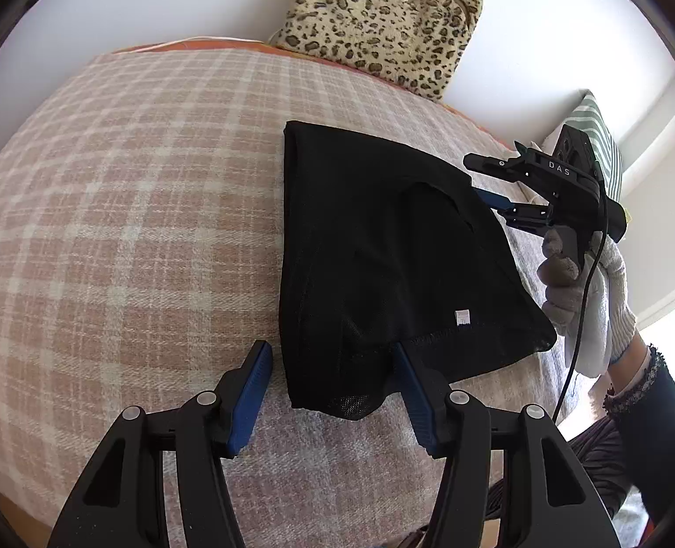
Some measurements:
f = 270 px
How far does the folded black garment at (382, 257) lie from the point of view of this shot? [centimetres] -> around 14.5 centimetres
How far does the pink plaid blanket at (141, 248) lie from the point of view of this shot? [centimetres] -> around 11.9 centimetres
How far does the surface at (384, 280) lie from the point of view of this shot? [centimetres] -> around 13.8 centimetres
